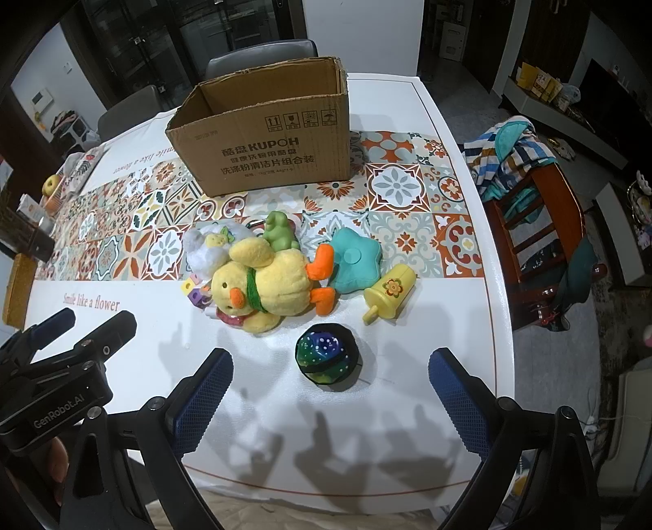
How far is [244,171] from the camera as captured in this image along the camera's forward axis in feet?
1.022

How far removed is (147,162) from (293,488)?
2.252 ft

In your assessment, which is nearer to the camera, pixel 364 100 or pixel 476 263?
pixel 476 263

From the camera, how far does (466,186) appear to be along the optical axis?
330 millimetres

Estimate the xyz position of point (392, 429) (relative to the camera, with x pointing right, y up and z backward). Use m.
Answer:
(0.067, -0.158, -0.225)

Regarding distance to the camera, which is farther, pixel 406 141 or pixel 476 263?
pixel 406 141

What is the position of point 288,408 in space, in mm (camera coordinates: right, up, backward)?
(-44, -141, -247)

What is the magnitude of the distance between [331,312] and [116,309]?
36.7 centimetres

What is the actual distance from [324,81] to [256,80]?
10.7 centimetres

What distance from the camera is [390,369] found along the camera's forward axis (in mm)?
250

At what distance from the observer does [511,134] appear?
0.331 m

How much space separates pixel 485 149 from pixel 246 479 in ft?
2.194

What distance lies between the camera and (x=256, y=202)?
34.5 cm

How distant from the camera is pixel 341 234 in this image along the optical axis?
0.286 m

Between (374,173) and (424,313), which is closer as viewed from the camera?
(424,313)

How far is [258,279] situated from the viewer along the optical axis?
233mm

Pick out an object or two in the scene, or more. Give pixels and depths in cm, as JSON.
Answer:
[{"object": "cardboard box", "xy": [265, 135], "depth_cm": 25.5}]

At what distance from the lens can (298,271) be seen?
23.8 centimetres
